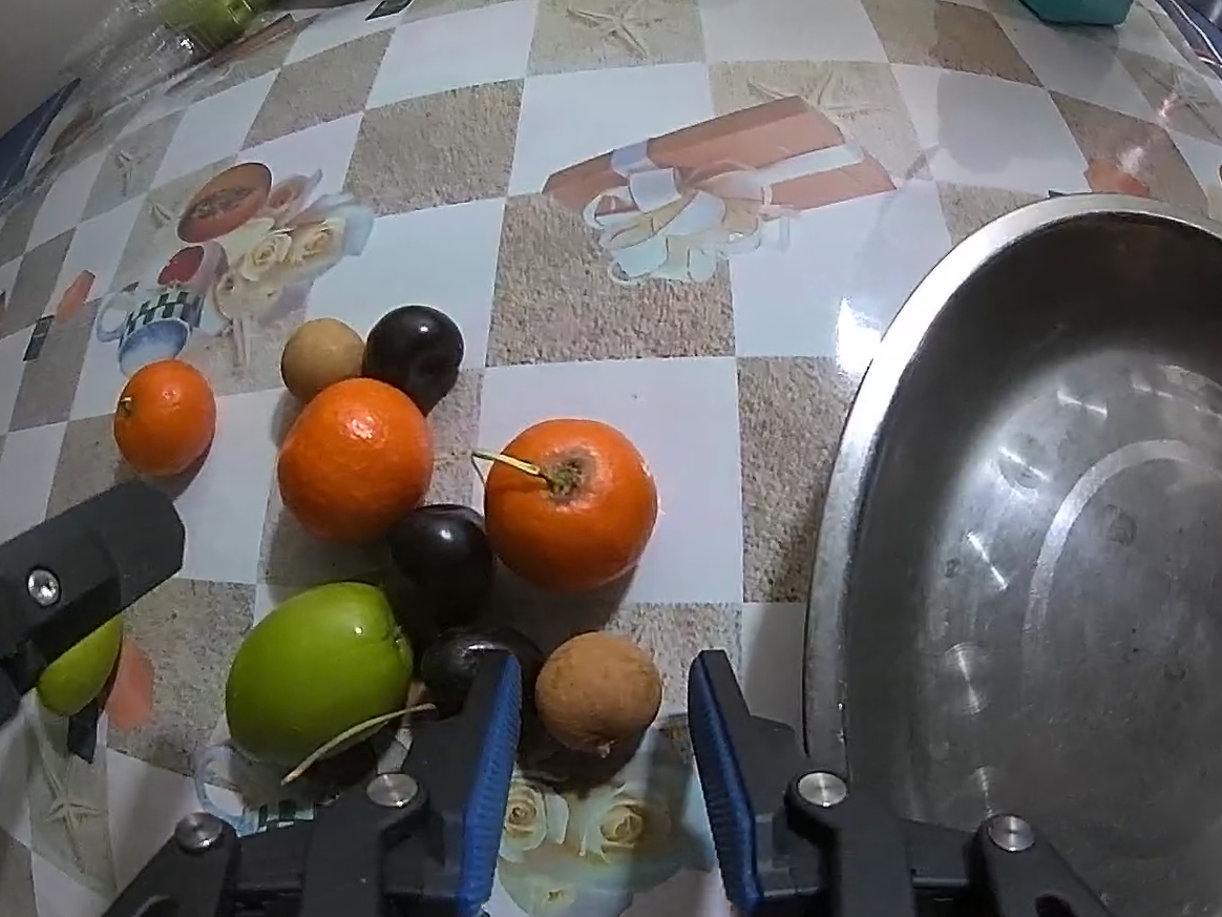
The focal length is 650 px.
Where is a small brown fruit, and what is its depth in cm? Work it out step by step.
Position in the image: (597, 685)
Edge pixels: (543, 724), (651, 659)
Apparent size = √((651 − 543)² + (724 − 659)²) = 126 px
Physical size ≈ 2.6 cm
Distance = focal length × physical size ÷ apparent size = 650 × 2.6 ÷ 126 = 13.4 cm
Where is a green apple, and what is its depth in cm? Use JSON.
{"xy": [329, 662], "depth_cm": 12.3}
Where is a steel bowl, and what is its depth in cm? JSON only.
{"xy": [1116, 586], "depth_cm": 12.4}
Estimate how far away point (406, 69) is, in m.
0.213
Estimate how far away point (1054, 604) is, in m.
0.127
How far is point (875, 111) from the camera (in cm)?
16.9
